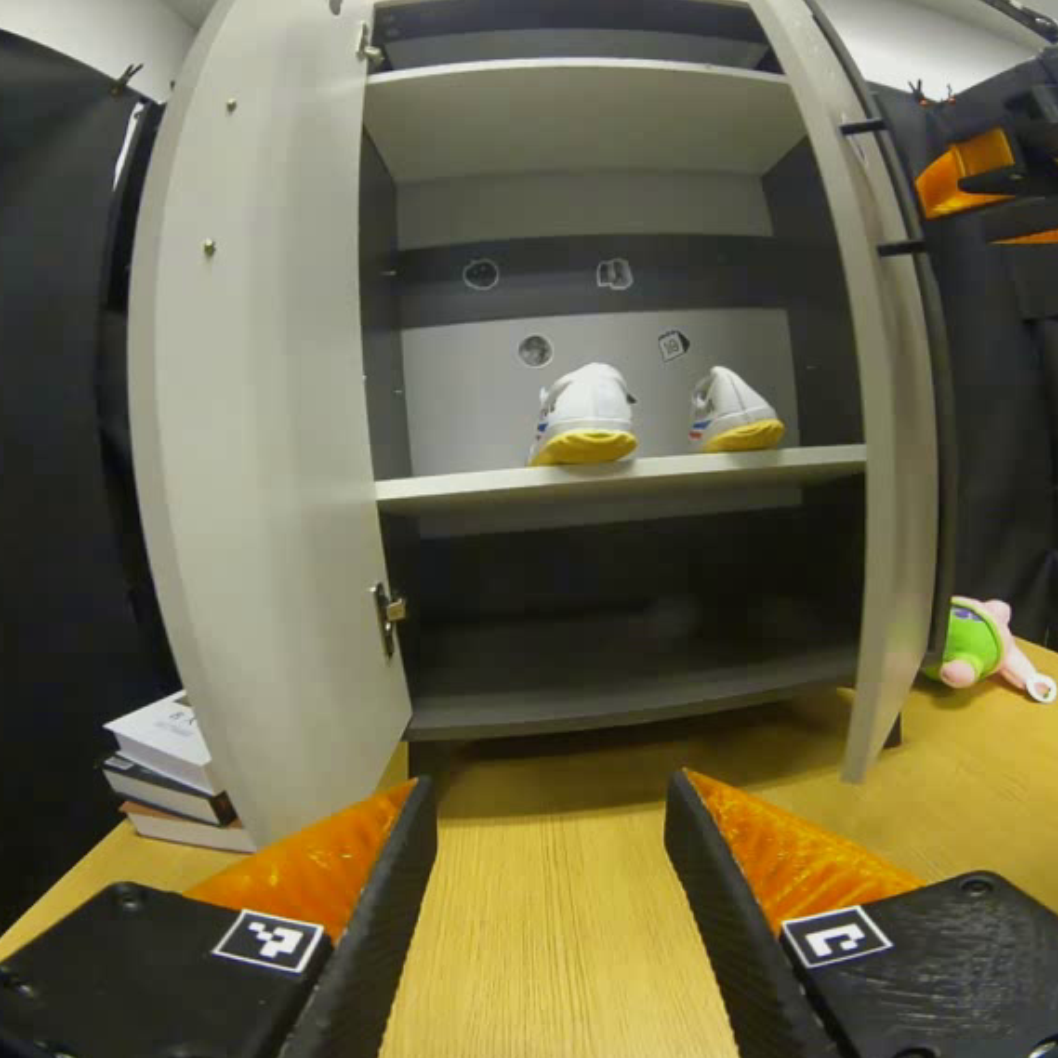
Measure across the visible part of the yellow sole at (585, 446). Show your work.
Physical size: about 6.8 cm
Edges: (539, 449), (636, 444)
Size in pixels = sqrt((636 - 539)^2 + (449 - 444)^2) = 97 px
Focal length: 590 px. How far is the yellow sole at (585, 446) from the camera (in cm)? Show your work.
Depth = focal length * physical size / size in pixels = 590 * 6.8 / 97 = 41.4 cm
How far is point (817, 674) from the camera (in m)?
0.464
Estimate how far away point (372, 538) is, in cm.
42.9
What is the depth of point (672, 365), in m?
0.690
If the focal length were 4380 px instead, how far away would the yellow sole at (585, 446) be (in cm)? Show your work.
Depth = focal length * physical size / size in pixels = 4380 * 6.8 / 97 = 307.1 cm
